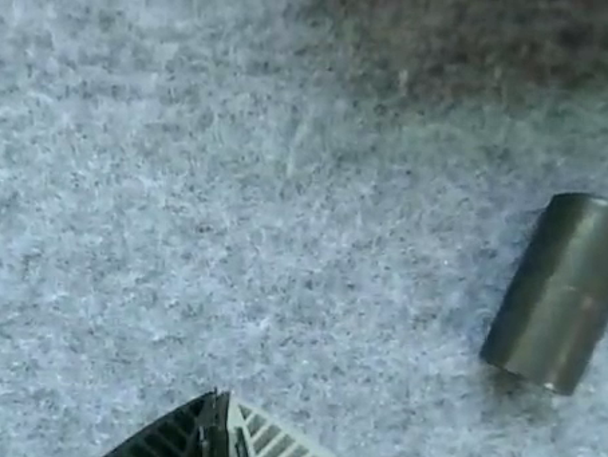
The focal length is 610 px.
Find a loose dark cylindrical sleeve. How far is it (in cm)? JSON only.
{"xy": [565, 294], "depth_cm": 10.2}
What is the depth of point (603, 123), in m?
0.110
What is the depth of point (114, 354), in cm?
12.0
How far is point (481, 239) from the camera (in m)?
0.113
